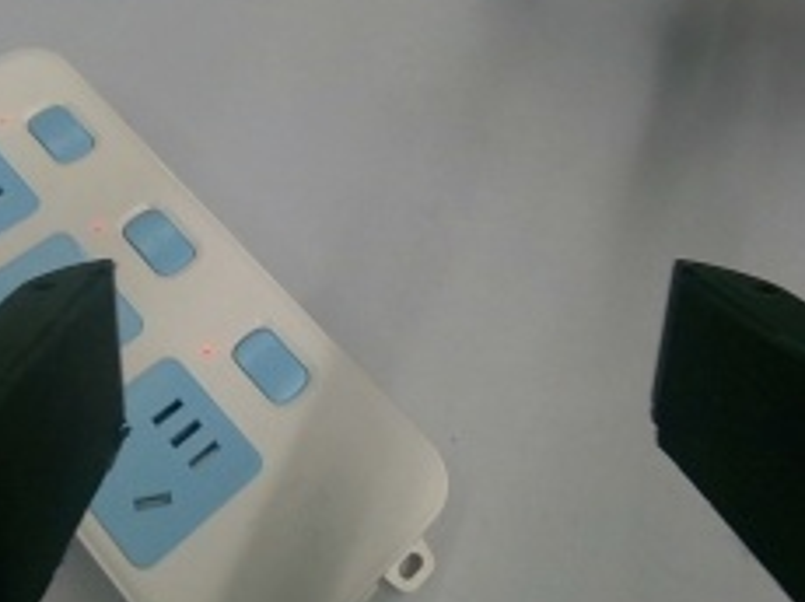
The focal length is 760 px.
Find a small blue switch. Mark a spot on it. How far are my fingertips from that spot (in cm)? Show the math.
Where the fingertips would meet: pixel (386, 306), depth ≈ 11.4 cm
Small blue switch: pixel (267, 362), depth ≈ 17.8 cm
Ahead = object depth - fingertip depth = 17.8 - 11.4 = 6.4 cm
Right of the fingertips ≈ -2.2 cm
Down from the fingertips ≈ 1.7 cm
Straight-line distance = √(ahead² + right² + down²) = √(6.4² + (-2.2)² + 1.7²) = 7.0 cm
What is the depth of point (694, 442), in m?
0.090
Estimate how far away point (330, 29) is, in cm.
27.1
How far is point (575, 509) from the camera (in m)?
0.200
